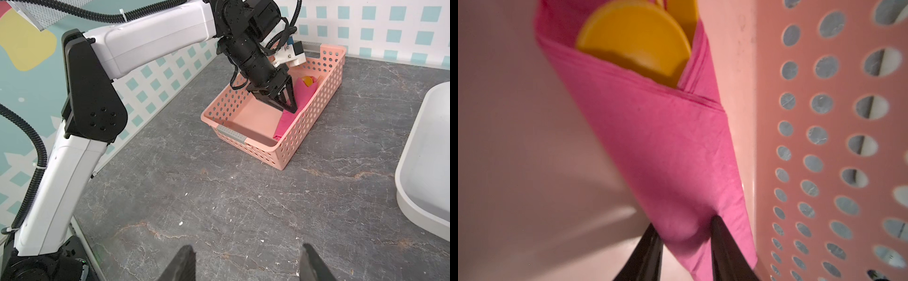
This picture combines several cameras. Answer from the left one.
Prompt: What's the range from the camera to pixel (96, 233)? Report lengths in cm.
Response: Somewhere near 53.9 centimetres.

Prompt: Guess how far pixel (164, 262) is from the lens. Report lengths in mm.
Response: Roughly 430 millimetres.

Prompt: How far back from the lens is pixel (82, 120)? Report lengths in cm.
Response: It's about 32.0 centimetres away.

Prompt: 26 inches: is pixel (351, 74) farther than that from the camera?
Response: no

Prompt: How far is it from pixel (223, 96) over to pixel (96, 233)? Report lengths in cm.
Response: Just about 40.8 centimetres.

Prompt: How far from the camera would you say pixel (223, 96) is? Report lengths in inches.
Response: Pixel (223, 96) sits about 21.1 inches away.

